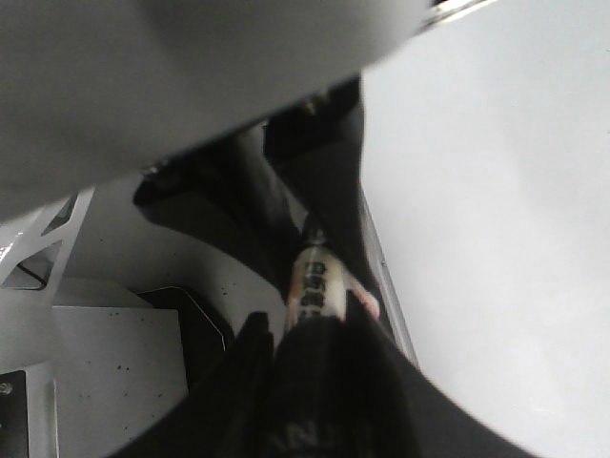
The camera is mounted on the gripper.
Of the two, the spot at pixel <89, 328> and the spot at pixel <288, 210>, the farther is the spot at pixel <89, 328>.
